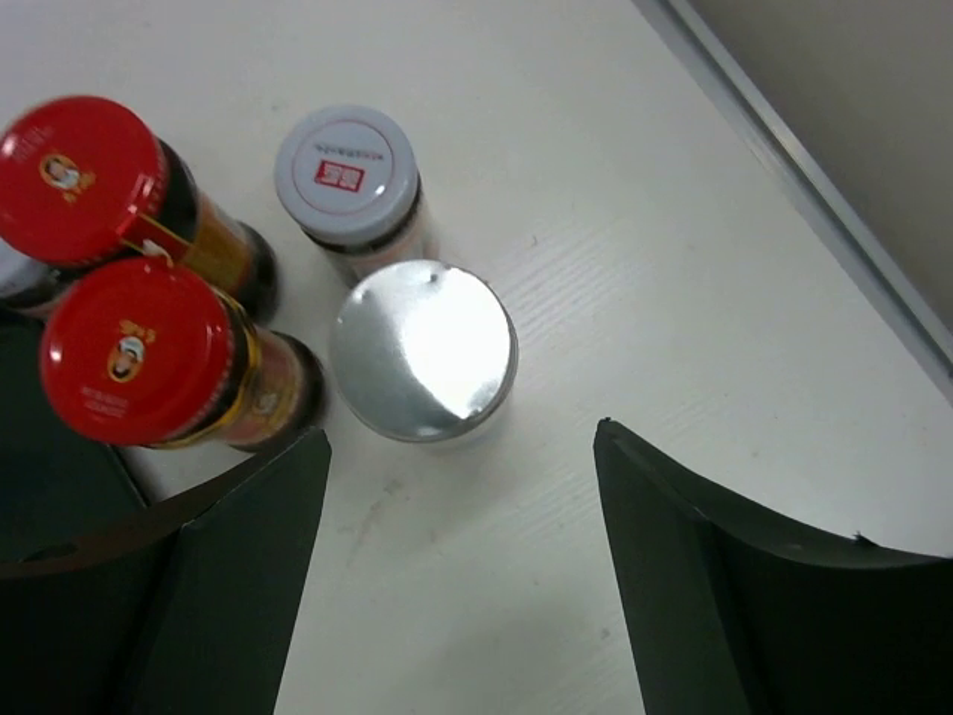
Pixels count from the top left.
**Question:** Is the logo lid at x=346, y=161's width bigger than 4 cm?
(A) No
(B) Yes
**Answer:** B

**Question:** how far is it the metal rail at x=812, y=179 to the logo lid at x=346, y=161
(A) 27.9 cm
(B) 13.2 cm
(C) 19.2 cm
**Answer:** A

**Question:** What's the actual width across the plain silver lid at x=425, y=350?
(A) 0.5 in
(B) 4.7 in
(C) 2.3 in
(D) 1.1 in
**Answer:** C

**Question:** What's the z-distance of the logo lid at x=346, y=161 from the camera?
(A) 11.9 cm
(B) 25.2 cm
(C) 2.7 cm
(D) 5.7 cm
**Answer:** B

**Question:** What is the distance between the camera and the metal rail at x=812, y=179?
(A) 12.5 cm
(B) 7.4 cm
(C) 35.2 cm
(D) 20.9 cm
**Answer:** C

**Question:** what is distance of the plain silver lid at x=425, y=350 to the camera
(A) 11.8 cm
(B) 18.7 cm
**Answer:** B

